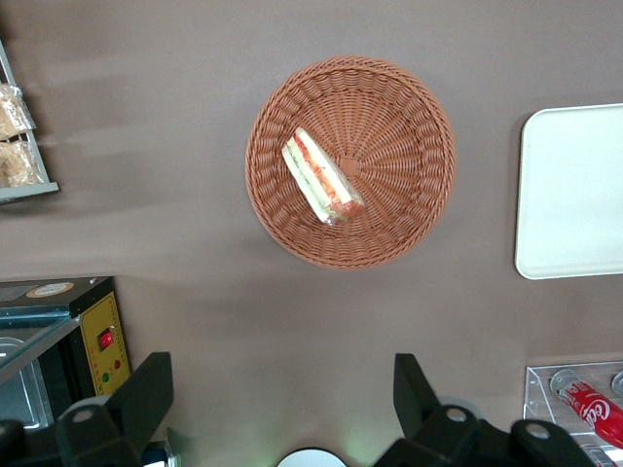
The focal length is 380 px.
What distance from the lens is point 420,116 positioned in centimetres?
53.0

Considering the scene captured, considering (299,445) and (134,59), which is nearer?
(134,59)

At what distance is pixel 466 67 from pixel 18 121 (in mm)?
650

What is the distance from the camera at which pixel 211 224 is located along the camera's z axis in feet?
1.982

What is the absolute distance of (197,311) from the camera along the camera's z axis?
2.103 ft

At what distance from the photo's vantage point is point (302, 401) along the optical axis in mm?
682

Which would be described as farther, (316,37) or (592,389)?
(592,389)

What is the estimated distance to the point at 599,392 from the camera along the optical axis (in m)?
0.663

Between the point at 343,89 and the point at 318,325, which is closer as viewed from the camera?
the point at 343,89

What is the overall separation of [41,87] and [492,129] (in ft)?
2.215

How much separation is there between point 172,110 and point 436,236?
45.2cm

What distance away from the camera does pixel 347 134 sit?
551mm

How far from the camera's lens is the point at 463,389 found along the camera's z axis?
67.3 cm

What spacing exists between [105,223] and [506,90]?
651 millimetres

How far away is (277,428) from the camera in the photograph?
696 mm

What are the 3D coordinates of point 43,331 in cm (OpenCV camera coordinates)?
(-34.8, 11.9, 48.1)

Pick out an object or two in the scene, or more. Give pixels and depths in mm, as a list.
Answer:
- basket (409, 117): 545 mm
- sandwich (321, 177): 483 mm

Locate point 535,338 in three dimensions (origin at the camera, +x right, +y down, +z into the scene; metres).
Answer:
(0.383, 0.172, 0.648)
